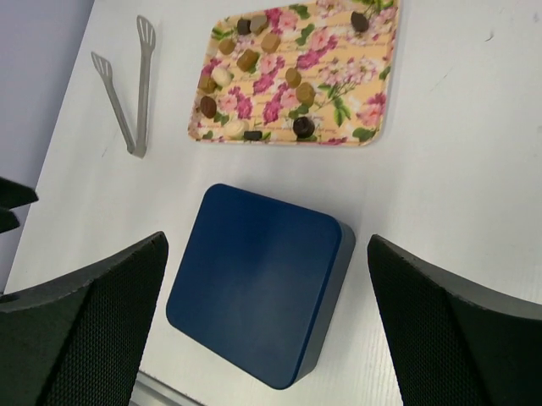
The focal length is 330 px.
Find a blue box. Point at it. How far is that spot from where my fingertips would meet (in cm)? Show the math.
Where the fingertips would meet: pixel (266, 242), depth ≈ 14.9 cm
Blue box: pixel (255, 293), depth ≈ 35.2 cm
Forward = object depth - fingertip depth = 35.2 - 14.9 = 20.3 cm
Right of the fingertips ≈ -1.5 cm
Down from the fingertips ≈ 7.9 cm
Total distance = √(forward² + right² + down²) = √(20.3² + (-1.5)² + 7.9²) = 21.8 cm
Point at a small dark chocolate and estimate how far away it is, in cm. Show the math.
Location: (303, 126)
Edges: (293, 127), (314, 127)
Apparent span = 314 - 293 = 21 px
Real span ≈ 2.7 cm
Depth = focal length × real span / apparent span = 330 × 2.7 / 21 = 42.4 cm
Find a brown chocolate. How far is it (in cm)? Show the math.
Location: (247, 61)
Edges: (240, 68), (255, 52)
Apparent span = √((255 - 240)² + (68 - 52)²) = 22 px
Real span ≈ 3.2 cm
Depth = focal length × real span / apparent span = 330 × 3.2 / 22 = 48.0 cm
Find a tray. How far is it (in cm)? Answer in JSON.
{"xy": [345, 63], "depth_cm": 43.2}
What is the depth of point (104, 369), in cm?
9.4
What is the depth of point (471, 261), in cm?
32.8
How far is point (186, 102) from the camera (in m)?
0.55
